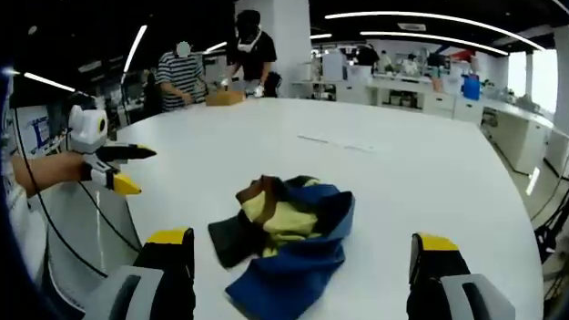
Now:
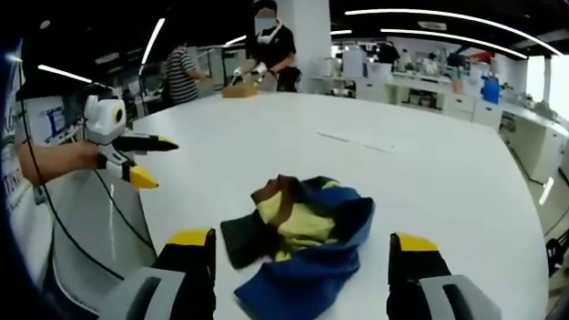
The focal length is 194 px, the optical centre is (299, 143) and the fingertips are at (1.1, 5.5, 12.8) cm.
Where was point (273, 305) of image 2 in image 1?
[264, 301]
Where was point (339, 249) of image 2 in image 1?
[322, 242]
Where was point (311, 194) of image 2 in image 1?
[293, 192]
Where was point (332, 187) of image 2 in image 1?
[313, 184]
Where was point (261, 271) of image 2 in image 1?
[250, 268]
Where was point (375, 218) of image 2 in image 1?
[356, 212]
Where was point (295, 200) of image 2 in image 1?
[278, 198]
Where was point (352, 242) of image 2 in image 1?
[335, 234]
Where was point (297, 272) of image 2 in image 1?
[284, 266]
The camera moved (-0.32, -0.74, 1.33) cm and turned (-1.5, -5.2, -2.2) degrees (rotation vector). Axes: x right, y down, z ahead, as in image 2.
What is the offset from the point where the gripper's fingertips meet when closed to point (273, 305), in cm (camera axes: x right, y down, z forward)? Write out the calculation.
Match in image 1: (264, 301)
Lens distortion: too large to triangulate
Estimated depth ~ 15.8 cm
Right of the camera ~ -2.9 cm
Down from the camera ~ 18.2 cm
Offset = (right, down, depth) - fingertips = (-2.9, 18.2, 15.8) - (1.1, 5.5, 12.8) = (-4.0, 12.7, 3.0) cm
Would the fingertips close on that exact spot? no
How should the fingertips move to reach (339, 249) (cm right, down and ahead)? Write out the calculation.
Match in image 1: (322, 242)
Lens distortion: too large to triangulate
Estimated depth ~ 19.0 cm
Right of the camera ~ 4.5 cm
Down from the camera ~ 11.9 cm
Offset = (right, down, depth) - fingertips = (4.5, 11.9, 19.0) - (1.1, 5.5, 12.8) = (3.4, 6.4, 6.2) cm
Would the fingertips close on that exact spot? no
